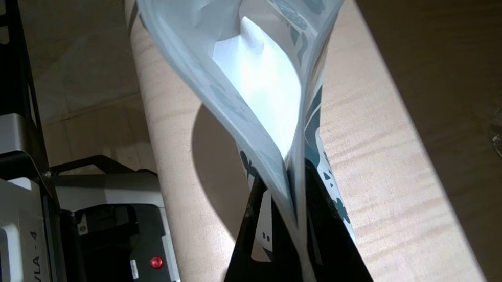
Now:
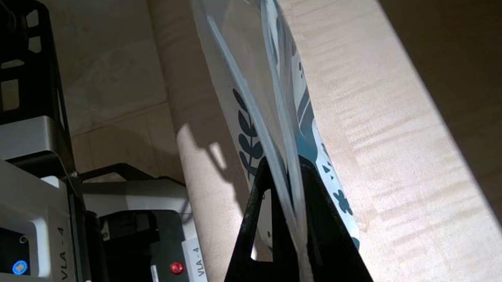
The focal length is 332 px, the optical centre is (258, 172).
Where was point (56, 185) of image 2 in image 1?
[28, 187]
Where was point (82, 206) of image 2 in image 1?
[56, 206]
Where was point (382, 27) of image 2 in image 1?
[363, 37]
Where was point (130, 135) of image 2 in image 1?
[108, 124]
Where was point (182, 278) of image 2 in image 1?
[162, 272]
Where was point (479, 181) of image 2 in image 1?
[450, 198]
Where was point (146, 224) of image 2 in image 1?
[126, 218]
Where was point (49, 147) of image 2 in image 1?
[20, 147]
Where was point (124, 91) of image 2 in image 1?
[103, 77]
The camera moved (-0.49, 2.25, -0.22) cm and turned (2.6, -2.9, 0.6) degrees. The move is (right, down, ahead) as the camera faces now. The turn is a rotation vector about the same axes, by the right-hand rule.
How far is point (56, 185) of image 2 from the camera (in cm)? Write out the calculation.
Same point in image 1: (28, 187)
Lens distortion: small
Without the rotation = (28, 187) rotated by (-2.6, 2.9, -0.6) degrees = (52, 204)
Disparity in y = 204 - 185 = 19 px
Pixels from centre = 204 - 172 = 32 px
Depth = (focal length * move down - pixels from centre * move ahead) / disparity = (332 * 2.25 - 32 * (-0.22)) / 19 = (747 - (-7.04)) / 19 = 754.04 / 19 = 39.7 cm
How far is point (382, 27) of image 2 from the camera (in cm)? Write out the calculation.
Same point in image 1: (363, 37)
Lens distortion: small
Without the rotation = (363, 37) rotated by (-2.6, 2.9, -0.6) degrees = (378, 51)
Disparity in y = 51 - 27 = 24 px
Pixels from centre = 51 - 172 = -121 px
Depth = (focal length * move down - pixels from centre * move ahead) / disparity = (332 * 2.25 - (-121) * (-0.22)) / 24 = (747 - 26.62) / 24 = 720.38 / 24 = 30.0 cm
